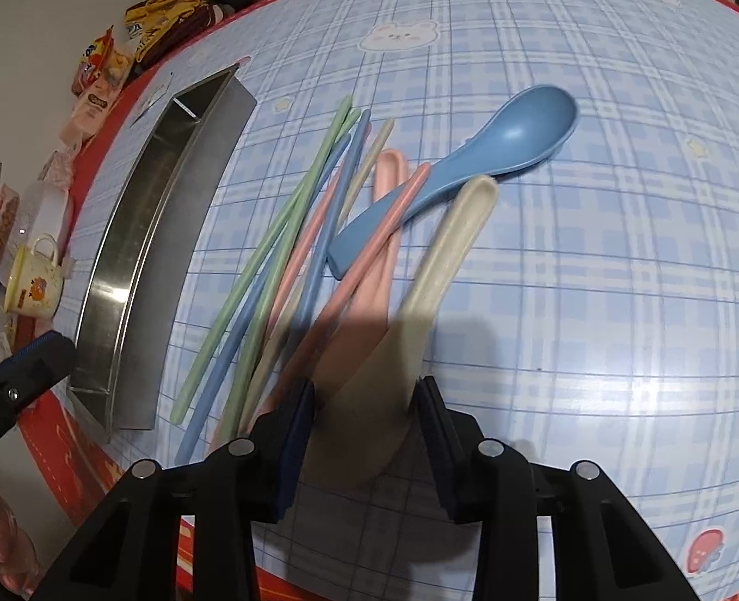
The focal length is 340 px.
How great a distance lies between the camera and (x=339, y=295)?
0.14 m

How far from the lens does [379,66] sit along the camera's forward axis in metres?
0.20

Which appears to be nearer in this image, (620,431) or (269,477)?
(269,477)

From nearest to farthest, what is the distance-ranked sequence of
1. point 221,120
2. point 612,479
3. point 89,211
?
1. point 612,479
2. point 221,120
3. point 89,211

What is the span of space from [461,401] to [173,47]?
2.989ft

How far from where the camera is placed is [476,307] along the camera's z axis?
0.439ft

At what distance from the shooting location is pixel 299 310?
159 mm

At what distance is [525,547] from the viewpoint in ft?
0.14

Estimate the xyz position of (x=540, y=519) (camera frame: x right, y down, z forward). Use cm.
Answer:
(6.9, 8.8, 10.1)

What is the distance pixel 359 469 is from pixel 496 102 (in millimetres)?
197

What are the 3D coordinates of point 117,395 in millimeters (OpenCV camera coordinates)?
(-152, 57, 154)

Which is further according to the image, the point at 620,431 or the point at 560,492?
the point at 620,431

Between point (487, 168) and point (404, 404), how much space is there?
0.347ft

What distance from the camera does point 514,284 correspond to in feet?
0.43

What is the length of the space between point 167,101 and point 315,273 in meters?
0.41

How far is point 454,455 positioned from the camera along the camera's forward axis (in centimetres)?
7.7

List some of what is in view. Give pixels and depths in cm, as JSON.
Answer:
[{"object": "blue spoon", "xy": [481, 155], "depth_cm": 13.6}, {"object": "pink spoon", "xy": [373, 292], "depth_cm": 14.2}, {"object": "table", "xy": [639, 318], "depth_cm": 10.6}, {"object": "beige spoon", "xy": [424, 291], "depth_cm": 13.6}]

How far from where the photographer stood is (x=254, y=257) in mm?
180
